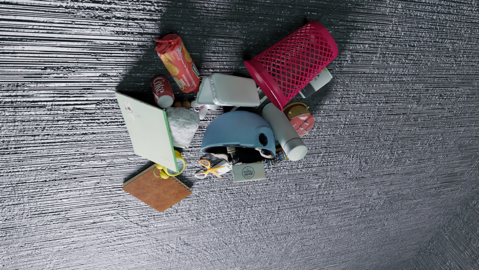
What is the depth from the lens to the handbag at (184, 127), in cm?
102.8
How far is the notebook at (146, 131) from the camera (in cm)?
102.0
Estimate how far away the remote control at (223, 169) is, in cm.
131.1
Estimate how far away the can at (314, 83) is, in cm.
113.5
